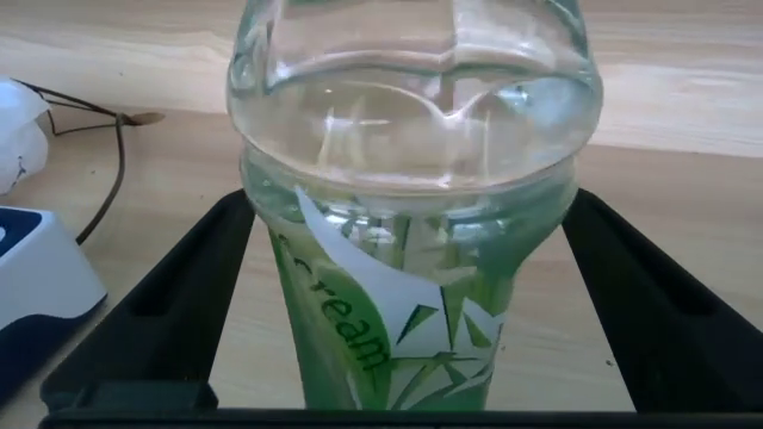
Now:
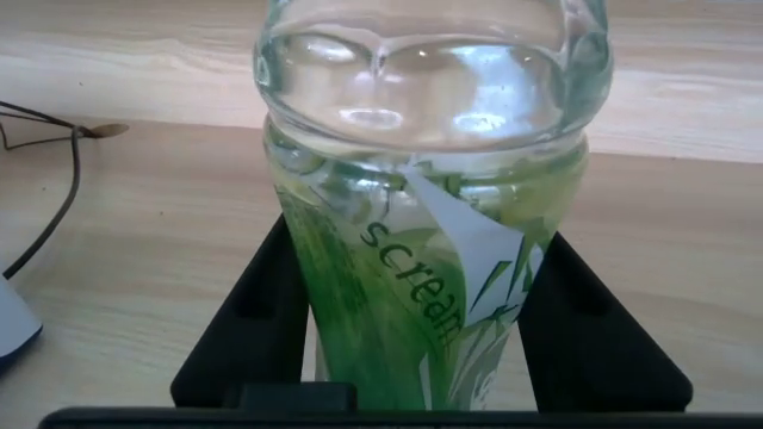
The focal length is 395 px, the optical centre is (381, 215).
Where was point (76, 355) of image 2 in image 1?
hidden
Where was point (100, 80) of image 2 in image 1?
[138, 70]
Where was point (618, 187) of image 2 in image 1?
[637, 180]
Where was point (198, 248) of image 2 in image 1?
hidden
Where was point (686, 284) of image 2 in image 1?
[701, 272]
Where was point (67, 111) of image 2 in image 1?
[106, 100]
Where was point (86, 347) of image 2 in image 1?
hidden
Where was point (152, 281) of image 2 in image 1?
hidden
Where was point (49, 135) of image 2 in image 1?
[94, 122]
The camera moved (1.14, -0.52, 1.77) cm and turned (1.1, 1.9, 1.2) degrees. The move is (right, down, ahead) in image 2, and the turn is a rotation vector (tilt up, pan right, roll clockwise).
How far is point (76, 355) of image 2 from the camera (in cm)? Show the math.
In image 1: hidden, so can't triangulate
Depth ≈ 20.9 cm
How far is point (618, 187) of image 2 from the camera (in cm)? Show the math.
In image 1: (637, 180)
Lens distortion: small
With the camera's turn undone = (637, 180) rotated by (-1.1, -1.9, -1.2) degrees = (618, 183)
Parallax in y = 183 - 187 = -4 px, too small to triangulate
Depth ≈ 33.6 cm
